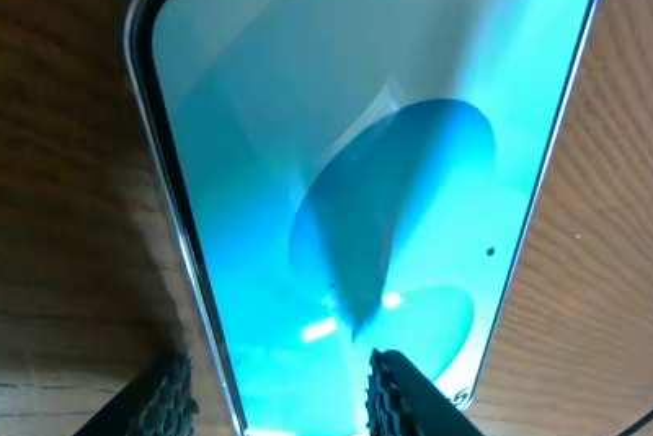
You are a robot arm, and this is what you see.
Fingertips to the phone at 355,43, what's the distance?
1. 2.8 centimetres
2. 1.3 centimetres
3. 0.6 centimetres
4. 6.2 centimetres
4
